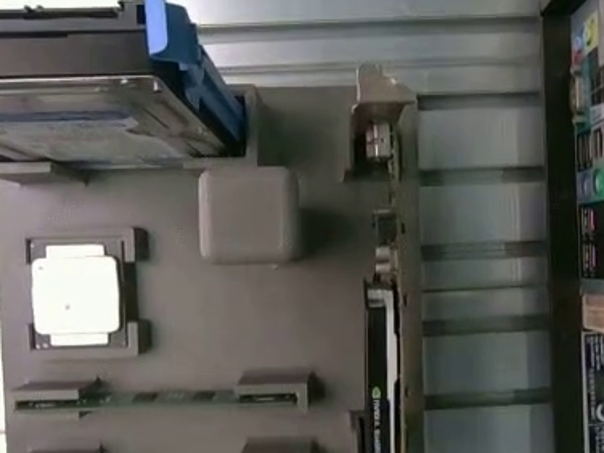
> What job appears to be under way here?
Computer parts seem to be laid out in a fixture for a robot to pick up and assemble.
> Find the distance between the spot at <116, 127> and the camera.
0.241 m
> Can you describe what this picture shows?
It is a view from above of computer parts held in a grey fixture, with ridged metal beside it and a strip of computer ports along the right edge.
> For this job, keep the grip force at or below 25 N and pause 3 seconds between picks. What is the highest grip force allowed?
25 N
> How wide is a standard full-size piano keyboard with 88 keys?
It is about 122 cm, or roughly 4 feet, wide.
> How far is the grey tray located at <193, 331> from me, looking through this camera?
0.332 m
